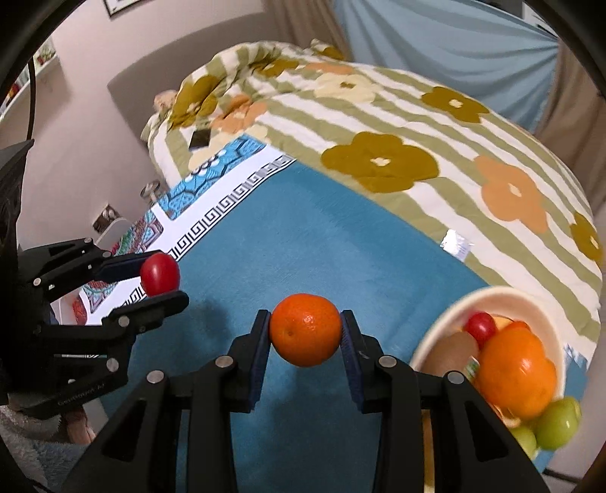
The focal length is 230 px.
Distance from camera: which is greater, the spot at pixel (269, 376) or the spot at pixel (159, 211)? -> spot at pixel (159, 211)
What's the camera's distance to the spot at pixel (446, 218)? (in mm) Just the number. -> 431
am i right that the spot at pixel (136, 202) is further from camera than the spot at pixel (192, 203) -> yes
Distance of the spot at pixel (151, 255) from camera < 70 mm? -> no
What's the z-distance of the spot at pixel (346, 330) from the camera? (in mm) Just the number. -> 101
